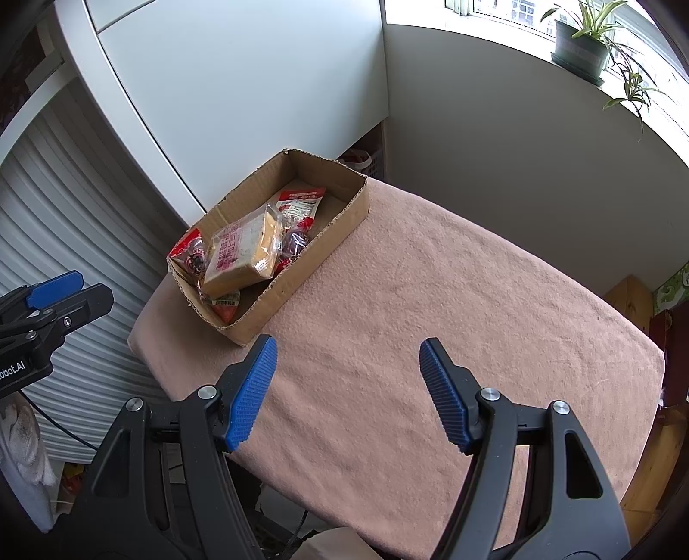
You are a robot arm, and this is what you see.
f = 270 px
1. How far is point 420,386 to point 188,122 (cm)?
45.3 centimetres
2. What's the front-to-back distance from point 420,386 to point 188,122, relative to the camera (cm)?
Point 188,122 is 4.1 centimetres farther back.
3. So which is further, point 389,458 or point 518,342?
Farther: point 518,342
